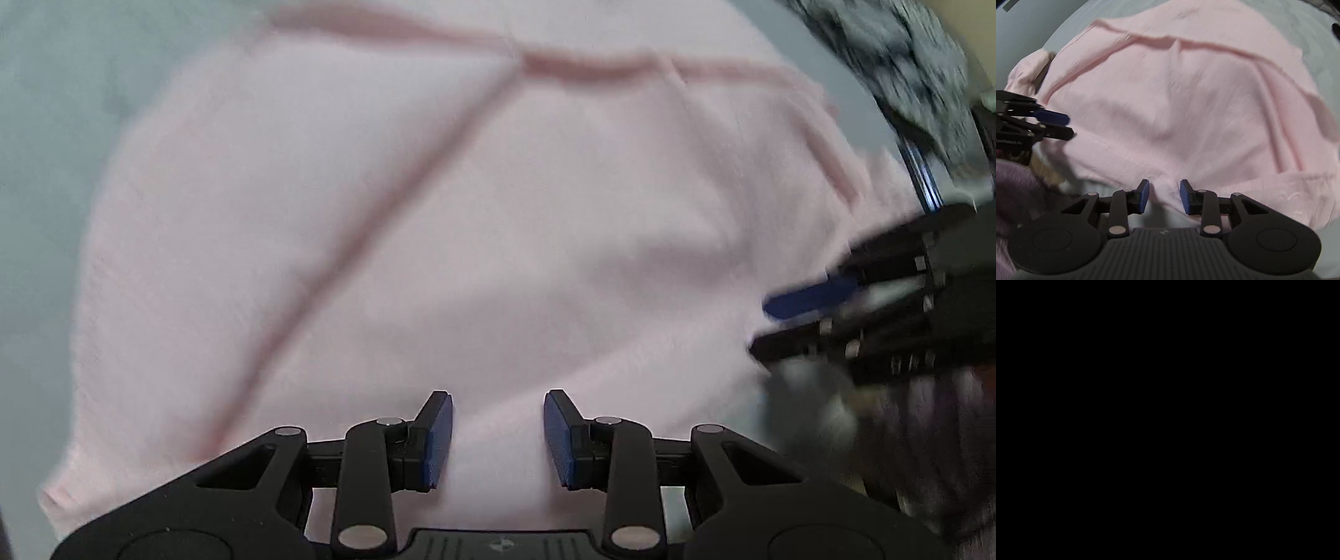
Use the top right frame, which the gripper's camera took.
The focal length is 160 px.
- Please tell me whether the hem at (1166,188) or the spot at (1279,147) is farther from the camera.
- the hem at (1166,188)
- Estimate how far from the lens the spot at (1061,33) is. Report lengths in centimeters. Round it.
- 49 centimeters
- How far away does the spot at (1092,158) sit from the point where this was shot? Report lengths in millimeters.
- 176 millimeters
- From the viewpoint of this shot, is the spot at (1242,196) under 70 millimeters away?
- nope
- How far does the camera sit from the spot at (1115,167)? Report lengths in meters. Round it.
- 0.16 meters
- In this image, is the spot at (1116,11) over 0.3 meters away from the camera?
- yep
